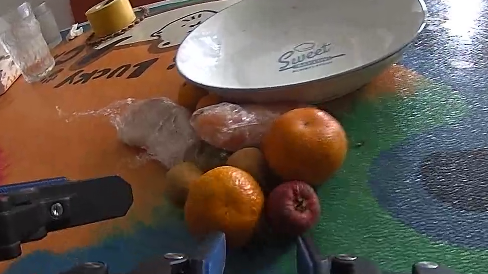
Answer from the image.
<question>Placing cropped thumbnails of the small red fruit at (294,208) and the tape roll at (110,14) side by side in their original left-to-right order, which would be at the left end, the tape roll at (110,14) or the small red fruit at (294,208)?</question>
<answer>The tape roll.</answer>
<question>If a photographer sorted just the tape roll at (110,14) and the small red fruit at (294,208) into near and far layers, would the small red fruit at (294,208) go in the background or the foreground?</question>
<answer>The foreground.</answer>
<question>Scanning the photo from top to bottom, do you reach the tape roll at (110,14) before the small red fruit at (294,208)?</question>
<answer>Yes.</answer>
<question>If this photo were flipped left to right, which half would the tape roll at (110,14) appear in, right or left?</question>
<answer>Right.</answer>
